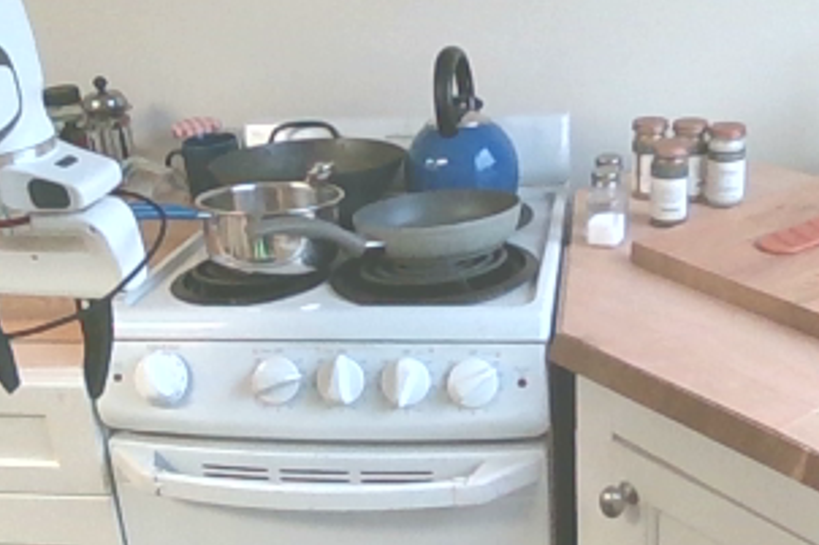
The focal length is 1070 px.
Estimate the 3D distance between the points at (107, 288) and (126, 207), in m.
0.07
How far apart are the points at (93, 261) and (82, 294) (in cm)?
3.4
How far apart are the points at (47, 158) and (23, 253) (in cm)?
8.1
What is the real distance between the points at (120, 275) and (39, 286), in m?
0.08
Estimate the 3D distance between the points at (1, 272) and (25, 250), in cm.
3.4
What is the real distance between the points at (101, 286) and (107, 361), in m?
0.09
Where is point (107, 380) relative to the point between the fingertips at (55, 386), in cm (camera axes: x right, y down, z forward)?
4.8, -0.6, -1.4
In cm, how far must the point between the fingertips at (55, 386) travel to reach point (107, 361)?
5.9
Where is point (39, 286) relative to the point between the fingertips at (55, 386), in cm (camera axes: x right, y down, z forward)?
0.9, -8.6, -6.6
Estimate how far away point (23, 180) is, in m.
0.79
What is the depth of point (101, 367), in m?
0.89
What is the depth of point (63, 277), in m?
0.84
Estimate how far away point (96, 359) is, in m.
0.88
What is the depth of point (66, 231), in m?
0.82
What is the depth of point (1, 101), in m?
0.73
